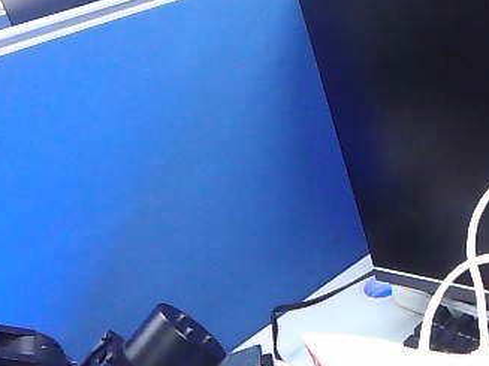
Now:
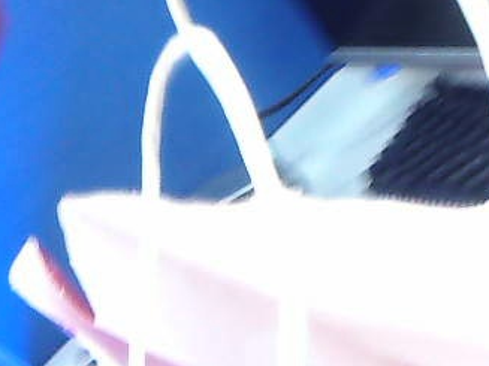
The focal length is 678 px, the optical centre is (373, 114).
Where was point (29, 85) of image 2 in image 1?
[86, 238]
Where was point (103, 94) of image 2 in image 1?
[142, 259]
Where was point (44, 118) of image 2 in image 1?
[87, 270]
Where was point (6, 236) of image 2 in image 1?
out of view
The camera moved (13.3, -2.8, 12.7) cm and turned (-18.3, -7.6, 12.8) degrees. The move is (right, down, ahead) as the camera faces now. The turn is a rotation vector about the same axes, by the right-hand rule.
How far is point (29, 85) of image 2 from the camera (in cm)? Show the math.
In image 1: (86, 238)
Lens distortion: small
With the camera's turn undone = (86, 238) rotated by (18.3, 7.6, -12.8) degrees = (200, 68)
Shift in x = 200 - 29 = 171 px
Pixels from centre = 200 - 373 = -173 px
Depth = (focal length * move right - pixels from centre * move ahead) / shift = (678 * 13.3 - (-173) * 12.7) / 171 = (9017.4 - (-2197.1)) / 171 = 11214.5 / 171 = 65.6 cm
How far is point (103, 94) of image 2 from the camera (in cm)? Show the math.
In image 1: (142, 259)
Lens distortion: small
With the camera's turn undone = (142, 259) rotated by (18.3, 7.6, -12.8) degrees = (255, 75)
Shift in x = 255 - 103 = 152 px
Pixels from centre = 255 - 373 = -118 px
Depth = (focal length * move right - pixels from centre * move ahead) / shift = (678 * 13.3 - (-118) * 12.7) / 152 = (9017.4 - (-1498.6)) / 152 = 10516 / 152 = 69.2 cm
